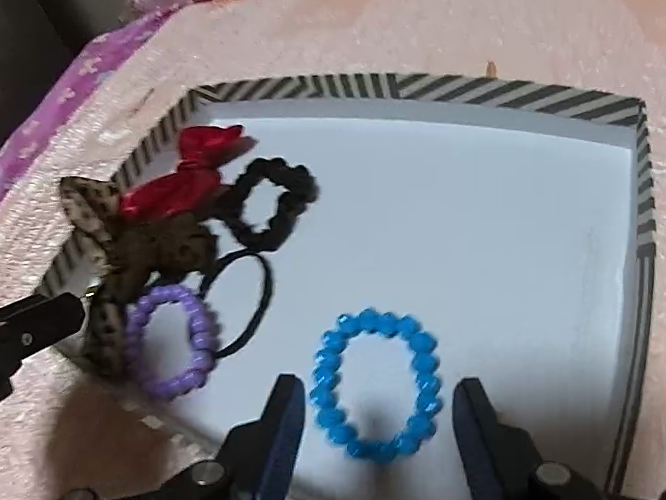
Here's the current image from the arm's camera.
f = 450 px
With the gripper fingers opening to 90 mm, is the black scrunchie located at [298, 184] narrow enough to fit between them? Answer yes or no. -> yes
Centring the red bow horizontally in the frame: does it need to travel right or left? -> right
